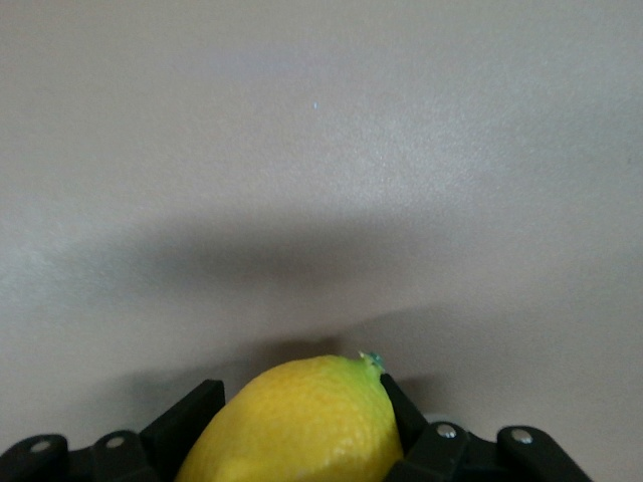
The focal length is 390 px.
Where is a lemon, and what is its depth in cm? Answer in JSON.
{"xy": [313, 421], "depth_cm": 10.2}
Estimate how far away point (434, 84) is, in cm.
15.0
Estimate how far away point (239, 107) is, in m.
0.153
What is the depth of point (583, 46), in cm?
14.7
